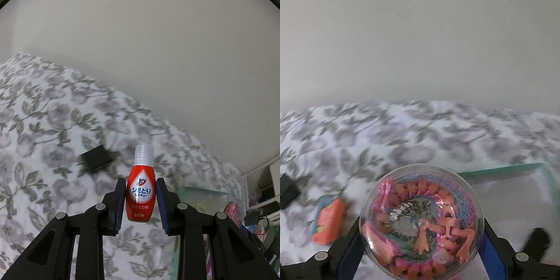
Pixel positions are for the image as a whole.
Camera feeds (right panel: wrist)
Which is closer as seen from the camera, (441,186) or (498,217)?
(441,186)

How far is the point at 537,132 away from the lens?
0.345 m

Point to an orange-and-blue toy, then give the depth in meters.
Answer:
(328, 220), 0.212 meters

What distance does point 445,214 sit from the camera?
93 mm

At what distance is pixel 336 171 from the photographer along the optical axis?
0.966 feet

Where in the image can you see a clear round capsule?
[421, 224]

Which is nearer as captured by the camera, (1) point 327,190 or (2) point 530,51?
(1) point 327,190

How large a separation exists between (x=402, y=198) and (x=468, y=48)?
1.138 feet

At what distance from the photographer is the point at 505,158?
11.68 inches

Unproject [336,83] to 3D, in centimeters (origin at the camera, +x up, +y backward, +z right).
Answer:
(15.0, -41.6, -20.6)

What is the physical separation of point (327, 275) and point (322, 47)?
453mm

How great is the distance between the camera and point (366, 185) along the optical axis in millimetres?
273

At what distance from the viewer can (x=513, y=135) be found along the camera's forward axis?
33.7cm

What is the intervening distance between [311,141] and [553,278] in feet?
1.435

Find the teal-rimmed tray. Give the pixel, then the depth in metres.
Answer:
[503,170], 0.253 metres

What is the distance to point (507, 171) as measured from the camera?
25.6 centimetres

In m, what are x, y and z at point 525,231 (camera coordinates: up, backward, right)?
(-0.122, -0.205, 0.151)

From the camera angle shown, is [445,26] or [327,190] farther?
[445,26]

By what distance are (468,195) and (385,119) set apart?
0.310m

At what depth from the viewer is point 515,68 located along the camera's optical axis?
0.350m

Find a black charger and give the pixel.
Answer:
(284, 191)
